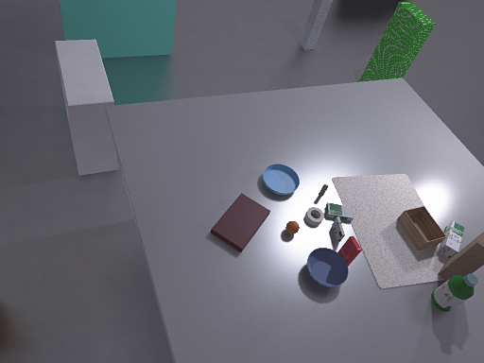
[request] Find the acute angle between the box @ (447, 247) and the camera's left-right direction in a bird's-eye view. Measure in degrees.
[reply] 58°
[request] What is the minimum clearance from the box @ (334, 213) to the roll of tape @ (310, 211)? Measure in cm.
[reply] 1.5 cm
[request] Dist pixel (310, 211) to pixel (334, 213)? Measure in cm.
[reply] 7.6 cm
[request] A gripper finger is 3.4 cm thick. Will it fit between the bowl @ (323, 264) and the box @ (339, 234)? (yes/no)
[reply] yes
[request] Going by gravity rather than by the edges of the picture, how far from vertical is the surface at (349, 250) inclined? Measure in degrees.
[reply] 0°
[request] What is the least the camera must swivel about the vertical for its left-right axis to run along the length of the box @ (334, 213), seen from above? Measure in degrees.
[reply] 4°
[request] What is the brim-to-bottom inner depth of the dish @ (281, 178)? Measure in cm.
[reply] 1.8 cm
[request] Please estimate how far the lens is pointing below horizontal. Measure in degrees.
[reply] 49°
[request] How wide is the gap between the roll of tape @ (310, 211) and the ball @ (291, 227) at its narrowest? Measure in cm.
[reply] 4.9 cm
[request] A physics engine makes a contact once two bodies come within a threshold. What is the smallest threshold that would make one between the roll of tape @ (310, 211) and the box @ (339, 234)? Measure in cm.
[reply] 3.1 cm
